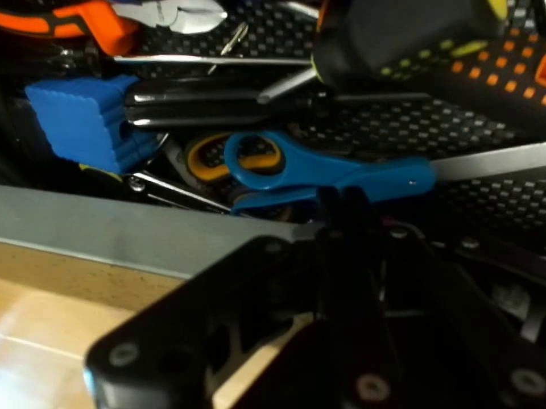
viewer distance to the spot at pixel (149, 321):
8.9 centimeters
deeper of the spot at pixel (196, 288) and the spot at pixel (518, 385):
the spot at pixel (196, 288)
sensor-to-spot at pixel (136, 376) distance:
7.5 centimeters
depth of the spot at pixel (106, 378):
7.5 centimeters
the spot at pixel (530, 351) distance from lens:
7.2 centimeters
